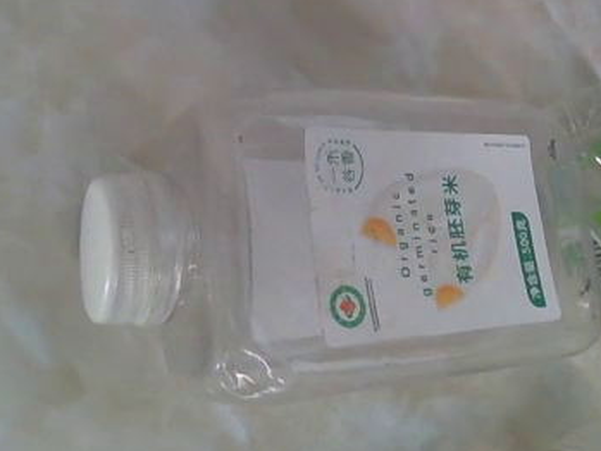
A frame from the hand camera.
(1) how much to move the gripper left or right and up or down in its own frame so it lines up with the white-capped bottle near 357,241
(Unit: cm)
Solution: right: 2.1 centimetres / down: 3.7 centimetres
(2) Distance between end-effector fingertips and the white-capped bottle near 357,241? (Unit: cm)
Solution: 9.7 centimetres
